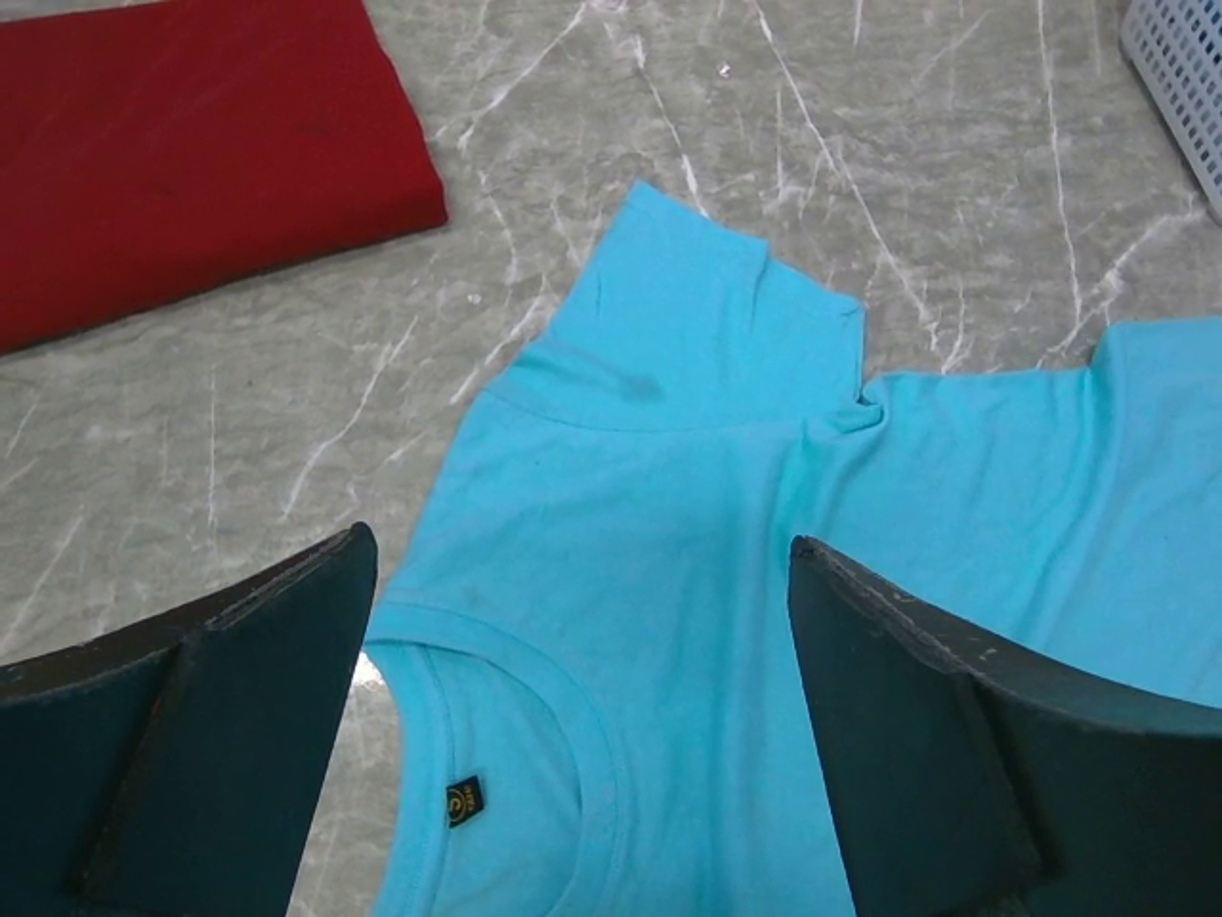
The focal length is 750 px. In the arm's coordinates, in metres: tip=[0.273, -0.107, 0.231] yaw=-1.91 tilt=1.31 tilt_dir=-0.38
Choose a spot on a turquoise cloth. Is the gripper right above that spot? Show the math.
Turquoise cloth: at (583, 648)
Spot straight below the gripper: (535, 692)
Gap right in the picture ≈ 0.021 m
Gap up in the picture ≈ 0.021 m
Picture right, in the arm's axes = (cos(yaw), sin(yaw)) = (cos(-1.91), sin(-1.91)) = (-0.333, -0.943)
Picture up, in the arm's axes = (-sin(yaw), cos(yaw)) = (0.943, -0.333)
Move = gap right * picture right + gap up * picture up = 0.021 * (-0.333, -0.943) + 0.021 * (0.943, -0.333) = (0.013, -0.027) m
Target = tip + move = (0.273, -0.107) + (0.013, -0.027) = (0.286, -0.134) m
Distance to move = sqrt(0.013^2 + (-0.027)^2) = 0.030 m
Lined up (within 0.02 m)? 0.030 >= 0.02, so no
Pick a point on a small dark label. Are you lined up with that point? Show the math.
Small dark label: at (464, 797)
Spot straight below the gripper: (535, 692)
Gap right in the picture ≈ -0.029 m
Gap up in the picture ≈ -0.045 m
Picture right, in the arm's axes = (cos(yaw), sin(yaw)) = (cos(-1.91), sin(-1.91)) = (-0.333, -0.943)
Picture up, in the arm's axes = (-sin(yaw), cos(yaw)) = (0.943, -0.333)
Move = gap right * picture right + gap up * picture up = -0.029 * (-0.333, -0.943) + (-0.045) * (0.943, -0.333) = (-0.033, 0.042) m
Target = tip + move = (0.273, -0.107) + (-0.033, 0.042) = (0.240, -0.065) m
Distance to move = sqrt((-0.033)^2 + 0.042^2) = 0.053 m
Lined up (within 0.02 m)? 0.053 >= 0.02, so no
